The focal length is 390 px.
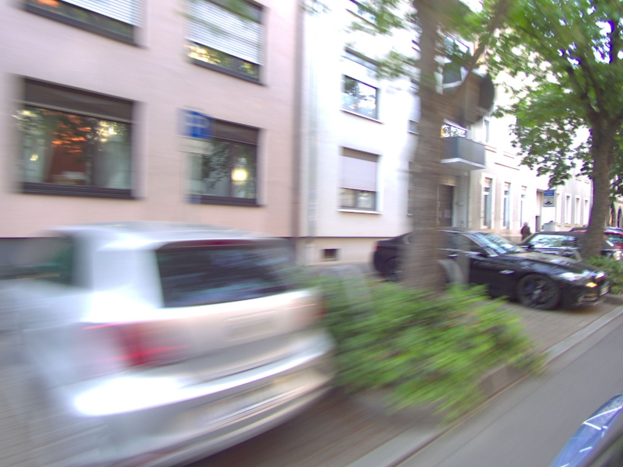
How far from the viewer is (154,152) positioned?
799cm

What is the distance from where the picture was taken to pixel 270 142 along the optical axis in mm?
10154

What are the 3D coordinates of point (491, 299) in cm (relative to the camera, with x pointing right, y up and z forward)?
(353, -126, 812)

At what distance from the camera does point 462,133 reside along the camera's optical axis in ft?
60.9

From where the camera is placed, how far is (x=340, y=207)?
12099 millimetres

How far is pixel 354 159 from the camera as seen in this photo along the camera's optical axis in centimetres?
1274

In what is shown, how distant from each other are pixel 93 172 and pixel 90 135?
69 centimetres

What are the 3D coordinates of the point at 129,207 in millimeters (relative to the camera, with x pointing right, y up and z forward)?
(-3675, 513, 7648)

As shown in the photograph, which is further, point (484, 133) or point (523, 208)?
point (523, 208)

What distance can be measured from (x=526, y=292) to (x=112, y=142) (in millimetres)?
8722

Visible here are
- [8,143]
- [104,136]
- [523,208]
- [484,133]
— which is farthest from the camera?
[523,208]

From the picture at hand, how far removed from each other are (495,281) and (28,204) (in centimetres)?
889

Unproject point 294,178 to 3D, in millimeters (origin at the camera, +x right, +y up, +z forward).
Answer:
(-498, 1443, 10764)

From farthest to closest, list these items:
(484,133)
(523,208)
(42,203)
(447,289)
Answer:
(523,208)
(484,133)
(447,289)
(42,203)

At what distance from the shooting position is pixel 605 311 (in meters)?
7.61

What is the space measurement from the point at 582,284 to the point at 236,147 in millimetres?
7675

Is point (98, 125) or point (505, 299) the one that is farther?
point (505, 299)

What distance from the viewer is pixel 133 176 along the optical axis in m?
7.87

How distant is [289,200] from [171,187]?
3400 millimetres

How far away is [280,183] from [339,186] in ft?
7.58

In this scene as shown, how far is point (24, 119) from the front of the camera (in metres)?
6.89

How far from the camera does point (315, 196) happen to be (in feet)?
36.7

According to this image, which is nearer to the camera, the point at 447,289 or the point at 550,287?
the point at 550,287
